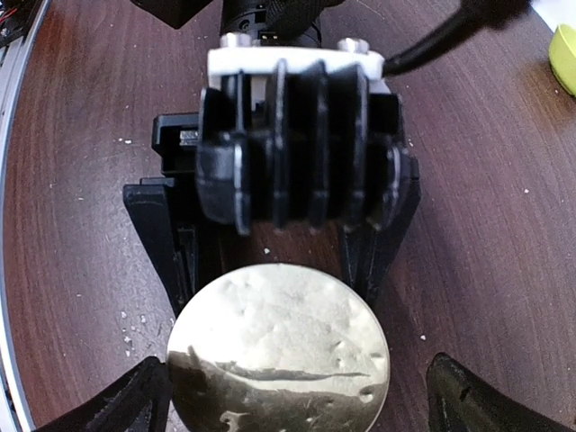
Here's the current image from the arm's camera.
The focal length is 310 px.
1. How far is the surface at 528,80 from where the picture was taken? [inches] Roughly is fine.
Its depth is about 10 in.
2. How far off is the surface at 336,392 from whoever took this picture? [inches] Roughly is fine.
Somewhere near 4 in.
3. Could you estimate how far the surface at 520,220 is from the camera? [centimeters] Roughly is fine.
About 19 cm from the camera.
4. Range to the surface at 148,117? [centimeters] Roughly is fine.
About 20 cm from the camera.
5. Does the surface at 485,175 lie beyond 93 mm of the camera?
Yes
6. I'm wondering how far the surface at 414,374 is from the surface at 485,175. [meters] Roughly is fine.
Around 0.15 m, point to point.
